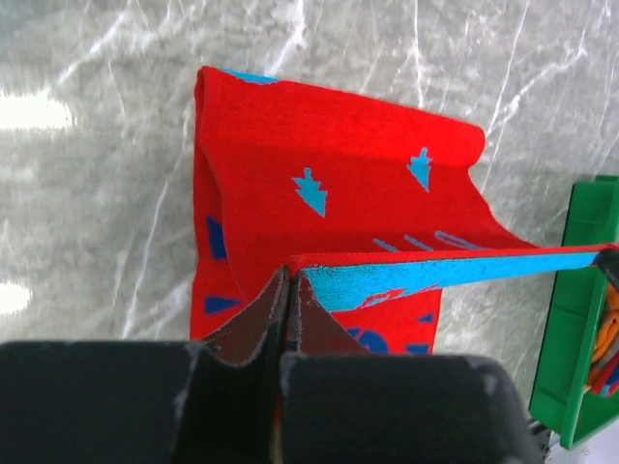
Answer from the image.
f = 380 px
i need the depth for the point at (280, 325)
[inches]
3.6 in
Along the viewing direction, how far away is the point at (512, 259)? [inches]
8.3 in
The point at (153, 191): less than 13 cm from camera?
no
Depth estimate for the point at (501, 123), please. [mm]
391 mm
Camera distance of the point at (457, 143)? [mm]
339 mm
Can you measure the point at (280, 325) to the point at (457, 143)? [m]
0.302 m
